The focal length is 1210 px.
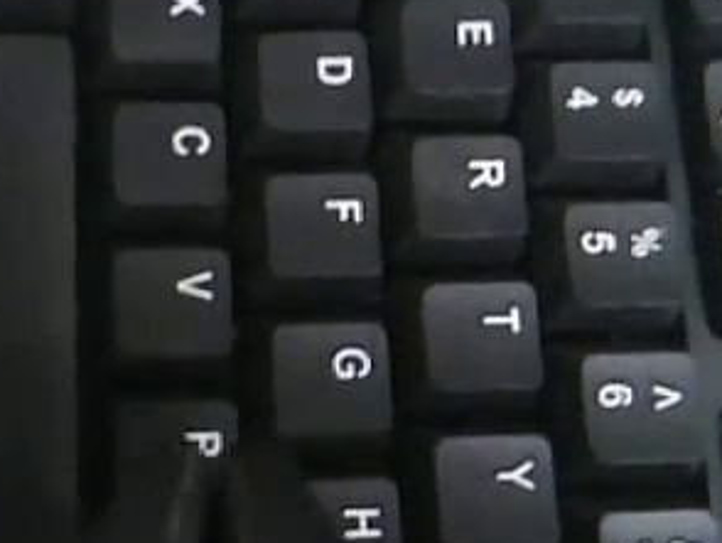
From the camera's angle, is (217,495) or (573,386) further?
(573,386)

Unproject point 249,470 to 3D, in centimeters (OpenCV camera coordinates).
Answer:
(-1.0, 1.8, 10.8)

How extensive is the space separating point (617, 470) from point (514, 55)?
55 millimetres

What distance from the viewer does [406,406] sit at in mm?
150

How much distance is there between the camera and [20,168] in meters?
0.146

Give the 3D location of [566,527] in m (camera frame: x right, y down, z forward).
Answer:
(0.024, 0.030, 0.150)

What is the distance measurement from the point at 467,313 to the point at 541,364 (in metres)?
0.011

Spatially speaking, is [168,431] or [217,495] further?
[168,431]

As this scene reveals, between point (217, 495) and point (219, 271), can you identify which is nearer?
point (217, 495)

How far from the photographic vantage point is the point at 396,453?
0.486ft

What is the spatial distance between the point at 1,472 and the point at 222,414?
0.027m

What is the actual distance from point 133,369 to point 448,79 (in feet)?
0.181

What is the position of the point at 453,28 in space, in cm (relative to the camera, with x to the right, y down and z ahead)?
(1.2, -3.2, 16.1)

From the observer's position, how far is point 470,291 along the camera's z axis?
153mm

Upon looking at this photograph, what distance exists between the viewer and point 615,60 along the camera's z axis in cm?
16.8

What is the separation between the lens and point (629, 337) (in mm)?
159

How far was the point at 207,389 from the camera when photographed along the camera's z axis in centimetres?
14.5

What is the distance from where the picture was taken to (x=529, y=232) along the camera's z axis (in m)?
0.159

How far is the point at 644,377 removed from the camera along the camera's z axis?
0.508 feet

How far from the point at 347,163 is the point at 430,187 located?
0.44 inches

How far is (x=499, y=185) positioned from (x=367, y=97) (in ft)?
0.066
